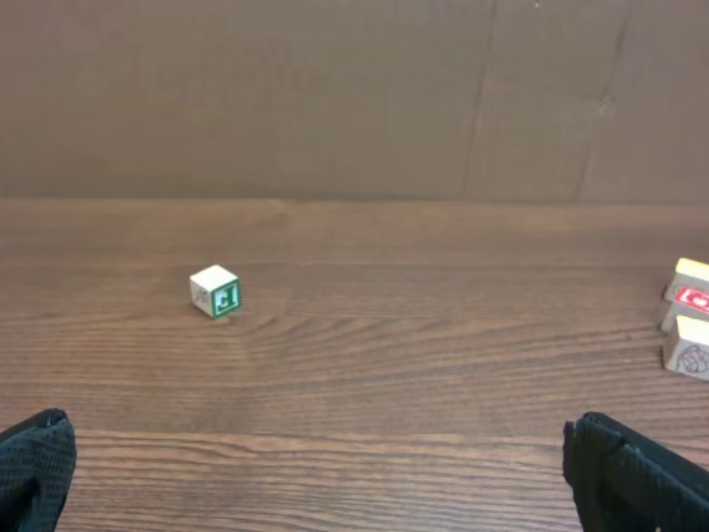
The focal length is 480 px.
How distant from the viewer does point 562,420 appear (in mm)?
316

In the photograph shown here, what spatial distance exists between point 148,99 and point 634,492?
0.611m

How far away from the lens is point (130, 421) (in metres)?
0.293

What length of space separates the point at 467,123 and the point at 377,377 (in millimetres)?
365

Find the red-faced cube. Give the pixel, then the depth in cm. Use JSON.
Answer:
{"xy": [699, 302], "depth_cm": 38.7}

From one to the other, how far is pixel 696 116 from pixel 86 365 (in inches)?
27.24

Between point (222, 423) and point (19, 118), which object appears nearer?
point (222, 423)

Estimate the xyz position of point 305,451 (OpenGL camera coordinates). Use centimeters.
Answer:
(-3.0, -11.0, -28.3)

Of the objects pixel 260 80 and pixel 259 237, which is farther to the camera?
pixel 260 80

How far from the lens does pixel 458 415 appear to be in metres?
0.315

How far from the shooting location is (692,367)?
0.355 m

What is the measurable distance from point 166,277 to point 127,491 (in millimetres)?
225

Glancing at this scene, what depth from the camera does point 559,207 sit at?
0.612 meters

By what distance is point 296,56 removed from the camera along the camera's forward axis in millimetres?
540

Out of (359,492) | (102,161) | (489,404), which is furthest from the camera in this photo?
(102,161)

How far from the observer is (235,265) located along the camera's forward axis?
1.519 feet

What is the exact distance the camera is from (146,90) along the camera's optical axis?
55.5 cm

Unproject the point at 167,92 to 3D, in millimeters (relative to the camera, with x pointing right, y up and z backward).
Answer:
(-224, 207, -556)

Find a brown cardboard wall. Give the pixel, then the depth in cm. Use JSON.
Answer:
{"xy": [285, 89], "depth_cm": 55.7}
